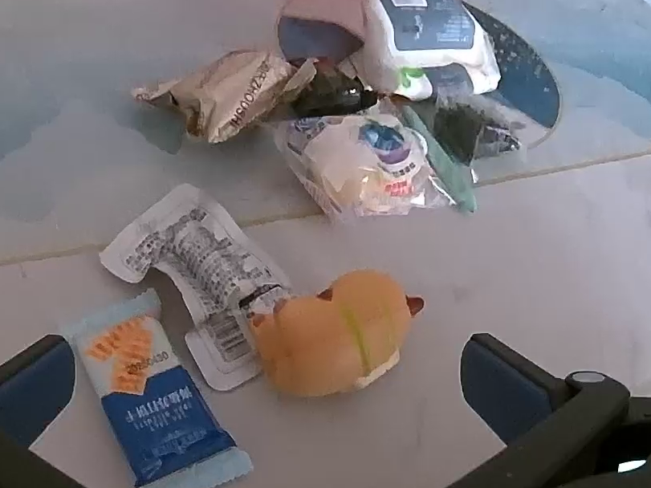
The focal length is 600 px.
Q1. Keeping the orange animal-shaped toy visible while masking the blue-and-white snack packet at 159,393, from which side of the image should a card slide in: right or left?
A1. left

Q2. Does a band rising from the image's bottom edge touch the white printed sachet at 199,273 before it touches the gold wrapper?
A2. yes

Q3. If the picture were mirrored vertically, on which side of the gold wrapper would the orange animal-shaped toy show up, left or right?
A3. right

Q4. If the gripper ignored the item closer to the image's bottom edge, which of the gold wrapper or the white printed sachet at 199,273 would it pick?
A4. the gold wrapper

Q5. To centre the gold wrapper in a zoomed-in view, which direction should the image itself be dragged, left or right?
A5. right

